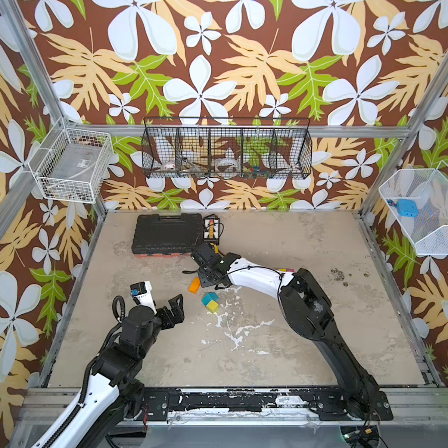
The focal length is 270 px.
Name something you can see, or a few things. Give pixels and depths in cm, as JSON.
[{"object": "black and red tool case", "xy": [154, 234], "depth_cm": 109.7}, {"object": "black wire basket", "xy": [178, 148], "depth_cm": 98.0}]
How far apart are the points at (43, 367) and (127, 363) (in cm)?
47.8
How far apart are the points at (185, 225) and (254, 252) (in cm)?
30.1
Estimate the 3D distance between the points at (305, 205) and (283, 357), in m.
0.686
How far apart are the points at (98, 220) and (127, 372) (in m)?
0.852
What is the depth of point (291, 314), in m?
0.590
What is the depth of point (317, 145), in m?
1.014
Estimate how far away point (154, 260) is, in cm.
106.0
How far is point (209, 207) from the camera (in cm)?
125.8
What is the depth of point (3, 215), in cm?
65.1
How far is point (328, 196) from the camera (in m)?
1.209
